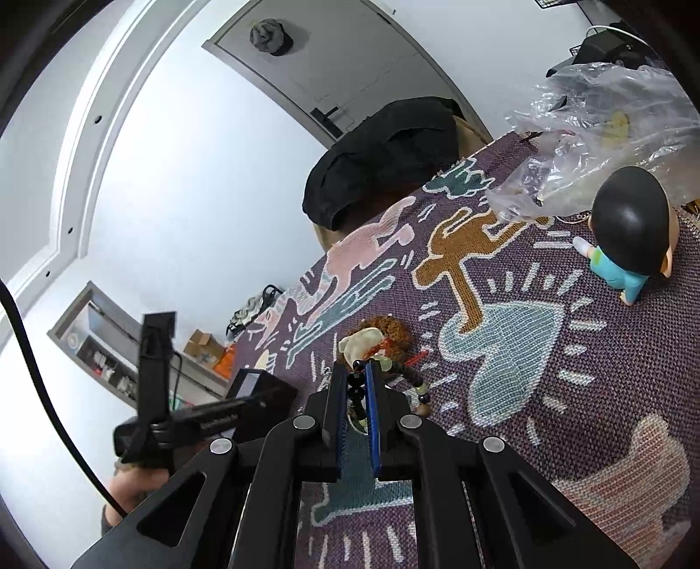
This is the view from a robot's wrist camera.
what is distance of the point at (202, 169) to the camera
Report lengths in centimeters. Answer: 145.3
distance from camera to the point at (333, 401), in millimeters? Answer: 91
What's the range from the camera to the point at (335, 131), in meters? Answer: 1.367
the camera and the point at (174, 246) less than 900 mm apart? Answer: no
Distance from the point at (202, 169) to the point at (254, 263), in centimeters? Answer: 81.7
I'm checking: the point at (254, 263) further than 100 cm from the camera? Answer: yes
